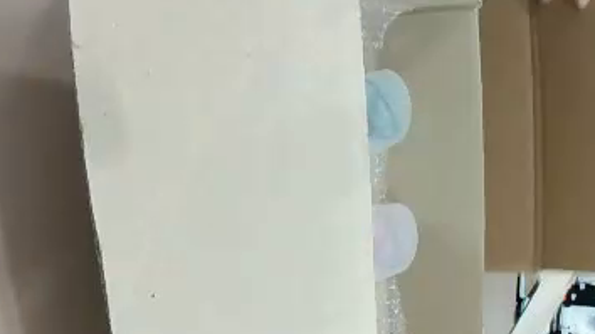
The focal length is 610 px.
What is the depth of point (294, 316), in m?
0.250
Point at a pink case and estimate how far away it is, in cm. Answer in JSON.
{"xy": [394, 237], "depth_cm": 49.0}
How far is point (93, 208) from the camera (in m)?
0.188
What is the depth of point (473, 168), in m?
0.500
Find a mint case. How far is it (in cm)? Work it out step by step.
Pixel: (387, 106)
Endpoints: (386, 69), (391, 146)
Apparent size = √((391 - 386)² + (146 - 69)²) = 77 px
True size ≈ 6.0 cm
Depth = focal length × true size / apparent size = 610 × 6.0 / 77 = 47.5 cm
